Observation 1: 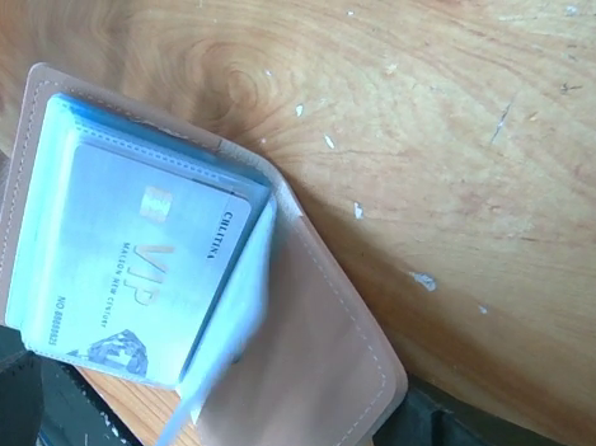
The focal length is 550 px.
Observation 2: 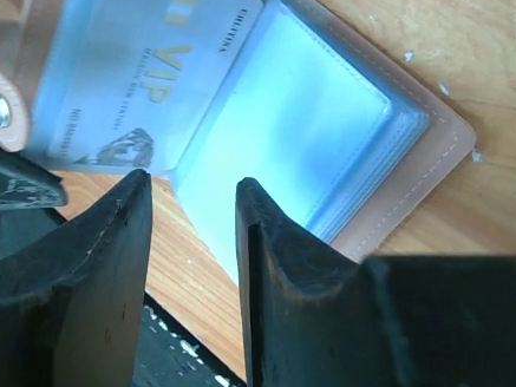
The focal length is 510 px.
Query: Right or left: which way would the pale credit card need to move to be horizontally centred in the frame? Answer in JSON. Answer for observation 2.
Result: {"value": "right"}
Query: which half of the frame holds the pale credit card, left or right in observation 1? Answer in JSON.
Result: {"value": "left"}
